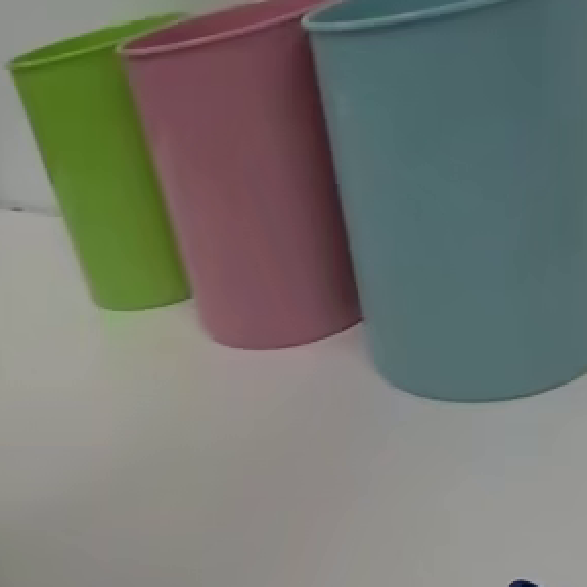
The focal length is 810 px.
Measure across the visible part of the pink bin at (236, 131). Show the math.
Actual span ≈ 26.7 cm
Edge pixels: (226, 9), (309, 340)
Span in the image = √((309 - 226)² + (340 - 9)²) = 341 px
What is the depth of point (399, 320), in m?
0.481
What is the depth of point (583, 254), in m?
0.439
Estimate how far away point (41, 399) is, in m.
0.615
